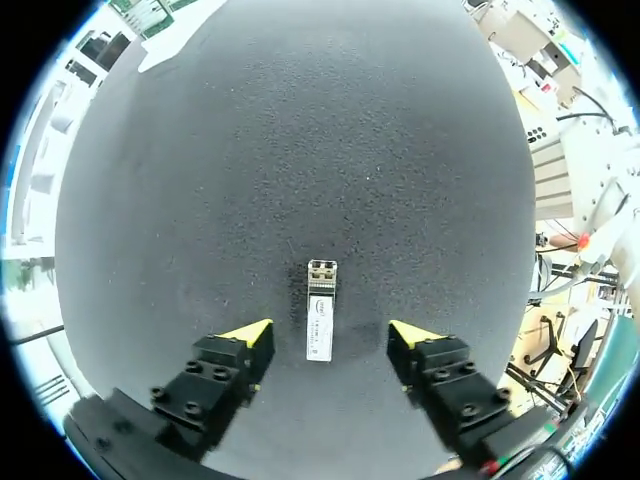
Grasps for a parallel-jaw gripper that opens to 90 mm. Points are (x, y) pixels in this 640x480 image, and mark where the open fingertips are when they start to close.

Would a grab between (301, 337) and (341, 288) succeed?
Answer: No

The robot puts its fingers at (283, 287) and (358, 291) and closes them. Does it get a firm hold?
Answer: Yes

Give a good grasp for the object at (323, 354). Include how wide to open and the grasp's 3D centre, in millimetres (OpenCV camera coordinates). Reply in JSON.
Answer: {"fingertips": [[287, 312], [353, 314]], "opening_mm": 35, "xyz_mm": [-5, 36, 105]}

